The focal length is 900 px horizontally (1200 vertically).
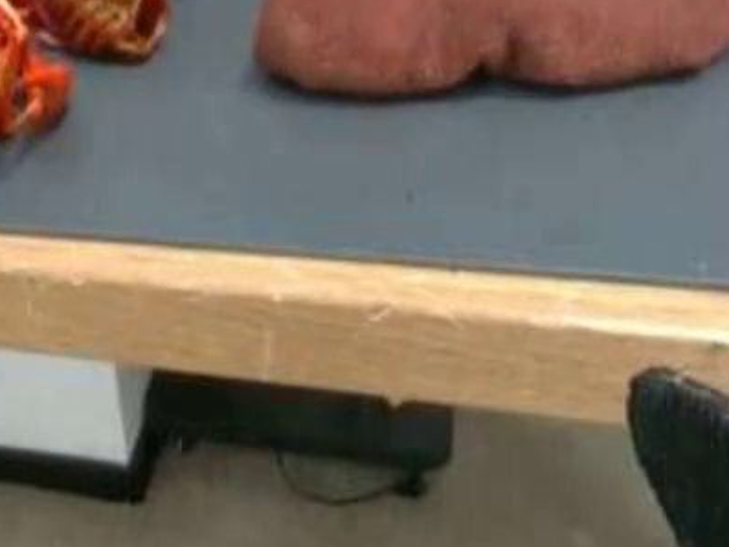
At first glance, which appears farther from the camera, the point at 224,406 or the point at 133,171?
the point at 224,406

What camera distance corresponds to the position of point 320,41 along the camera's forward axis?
288 millimetres

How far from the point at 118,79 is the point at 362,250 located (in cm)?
11.9

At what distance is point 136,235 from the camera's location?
9.54 inches

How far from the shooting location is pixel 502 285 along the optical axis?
0.232m

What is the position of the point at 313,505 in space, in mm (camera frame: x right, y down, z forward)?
(-72, 237, 1214)

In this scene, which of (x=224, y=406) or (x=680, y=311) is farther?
(x=224, y=406)

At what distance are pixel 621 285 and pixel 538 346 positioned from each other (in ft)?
0.079

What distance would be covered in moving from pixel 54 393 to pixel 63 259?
3.169ft

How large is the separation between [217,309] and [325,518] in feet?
3.279

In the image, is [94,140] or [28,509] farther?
[28,509]

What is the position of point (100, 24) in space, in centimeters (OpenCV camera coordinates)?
(-9.3, -6.6, 30.7)

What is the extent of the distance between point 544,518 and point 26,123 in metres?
1.034

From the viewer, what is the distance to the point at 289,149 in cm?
27.4

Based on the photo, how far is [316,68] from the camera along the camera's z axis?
290 mm

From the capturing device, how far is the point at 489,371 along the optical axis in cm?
22.9

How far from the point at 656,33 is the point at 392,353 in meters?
0.124

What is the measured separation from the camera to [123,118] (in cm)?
28.9

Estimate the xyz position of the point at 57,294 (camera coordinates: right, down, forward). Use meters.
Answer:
(-0.083, 0.004, 0.234)

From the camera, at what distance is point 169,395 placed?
1.231 m

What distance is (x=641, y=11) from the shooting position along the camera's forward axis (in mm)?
298
